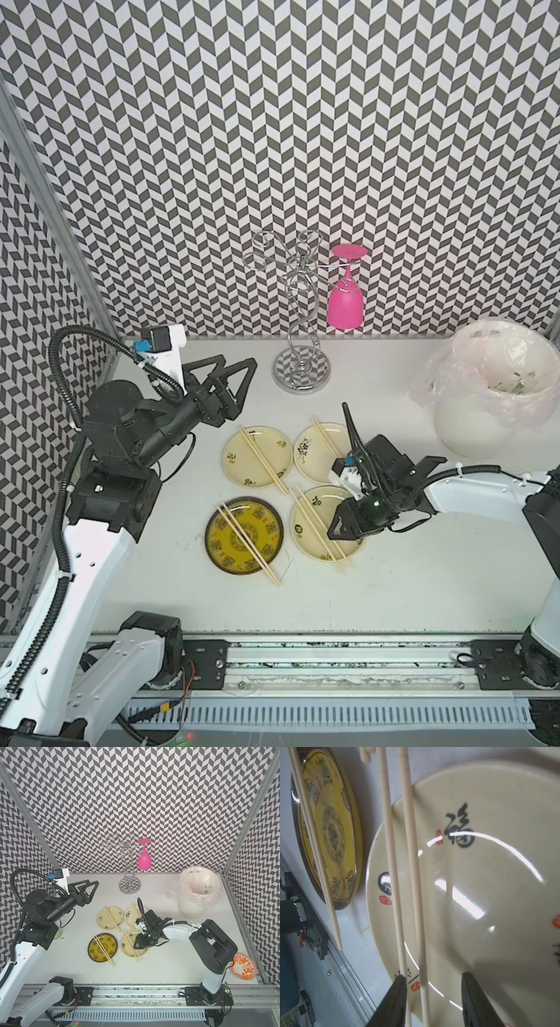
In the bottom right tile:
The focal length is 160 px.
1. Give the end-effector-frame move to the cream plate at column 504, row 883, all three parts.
36 millimetres right, 59 millimetres up and 5 millimetres forward
